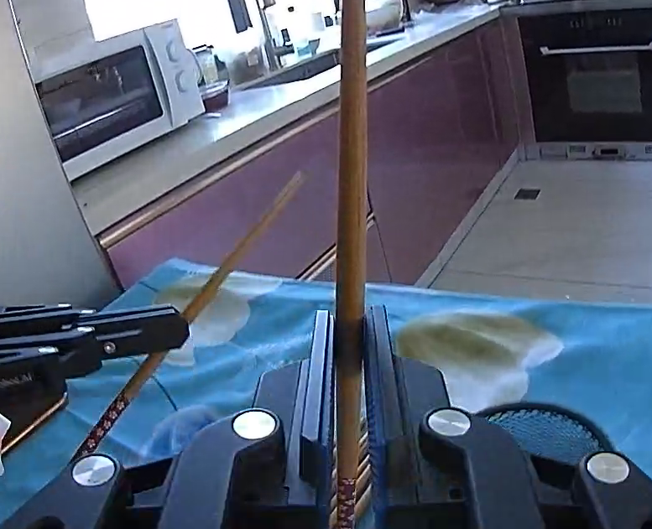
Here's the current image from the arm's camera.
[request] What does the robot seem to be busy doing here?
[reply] Picking up or sorting wooden sticks
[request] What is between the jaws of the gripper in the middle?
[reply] A slim wooden stick, like a chopstick
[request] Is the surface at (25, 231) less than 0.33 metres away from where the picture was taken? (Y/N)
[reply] N
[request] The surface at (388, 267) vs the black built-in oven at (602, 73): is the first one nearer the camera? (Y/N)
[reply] Y
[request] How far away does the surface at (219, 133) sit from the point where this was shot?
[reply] 0.97 metres
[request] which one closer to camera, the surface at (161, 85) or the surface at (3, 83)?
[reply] the surface at (3, 83)
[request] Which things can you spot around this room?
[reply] Microwave, oven, sink, counter, cabinets, blue floral cloth, wooden sticks, robot grippers
